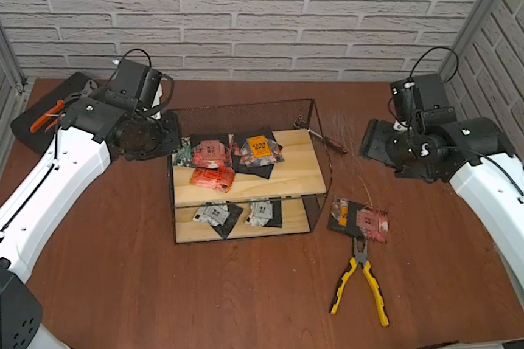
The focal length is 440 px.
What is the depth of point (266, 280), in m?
0.885
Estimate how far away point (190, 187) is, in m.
0.831
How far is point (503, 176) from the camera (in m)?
0.482
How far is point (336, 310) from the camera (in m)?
0.841
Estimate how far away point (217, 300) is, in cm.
86.0
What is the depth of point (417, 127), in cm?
59.9
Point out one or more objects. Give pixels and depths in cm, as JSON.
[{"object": "yellow black pliers", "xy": [359, 245], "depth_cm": 92.3}]
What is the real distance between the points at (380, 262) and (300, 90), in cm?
50.6
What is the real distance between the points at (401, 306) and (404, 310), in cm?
0.7
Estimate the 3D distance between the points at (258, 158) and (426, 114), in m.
0.338
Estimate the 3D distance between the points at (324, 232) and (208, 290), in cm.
27.9
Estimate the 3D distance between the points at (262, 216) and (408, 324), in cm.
34.1
